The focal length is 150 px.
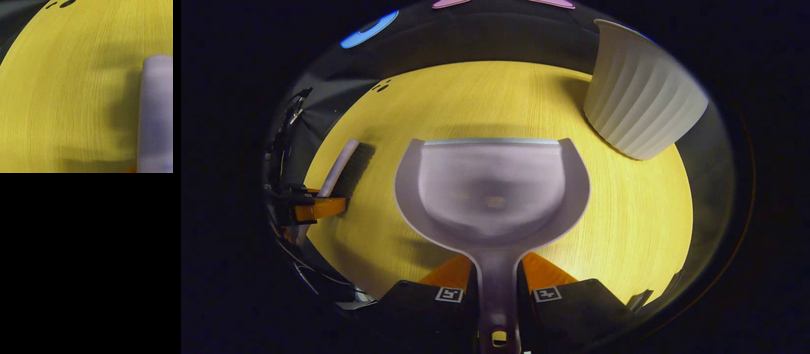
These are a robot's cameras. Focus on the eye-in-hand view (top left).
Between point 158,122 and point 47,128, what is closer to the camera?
point 158,122

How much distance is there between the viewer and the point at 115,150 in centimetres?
15.6

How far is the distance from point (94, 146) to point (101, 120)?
0.04m

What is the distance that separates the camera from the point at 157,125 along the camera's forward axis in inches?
3.90

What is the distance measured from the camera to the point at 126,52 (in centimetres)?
21.0

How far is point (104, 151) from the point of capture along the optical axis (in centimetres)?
16.1

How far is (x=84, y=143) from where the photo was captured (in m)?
0.18

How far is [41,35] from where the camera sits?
1.151 ft

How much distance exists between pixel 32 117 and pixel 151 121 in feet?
0.65

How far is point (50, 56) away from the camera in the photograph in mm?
284

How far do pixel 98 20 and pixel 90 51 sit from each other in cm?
9.4

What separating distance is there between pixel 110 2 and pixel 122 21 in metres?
0.10

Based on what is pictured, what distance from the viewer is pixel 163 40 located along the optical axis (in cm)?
19.3

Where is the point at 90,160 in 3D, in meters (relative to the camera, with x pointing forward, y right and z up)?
(0.164, -0.003, -0.097)

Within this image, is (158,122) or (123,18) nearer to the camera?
(158,122)

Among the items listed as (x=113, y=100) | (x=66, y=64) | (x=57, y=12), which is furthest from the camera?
(x=57, y=12)

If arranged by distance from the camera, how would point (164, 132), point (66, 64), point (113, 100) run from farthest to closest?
point (66, 64) → point (113, 100) → point (164, 132)

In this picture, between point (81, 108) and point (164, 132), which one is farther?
point (81, 108)

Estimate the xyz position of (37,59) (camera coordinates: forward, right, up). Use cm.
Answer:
(30.4, -10.9, 6.2)

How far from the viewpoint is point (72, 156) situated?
178 millimetres

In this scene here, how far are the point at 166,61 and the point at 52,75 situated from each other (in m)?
0.19

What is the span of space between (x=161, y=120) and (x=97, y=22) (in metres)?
0.25

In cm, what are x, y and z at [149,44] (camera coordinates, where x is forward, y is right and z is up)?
(20.0, 8.7, 7.2)
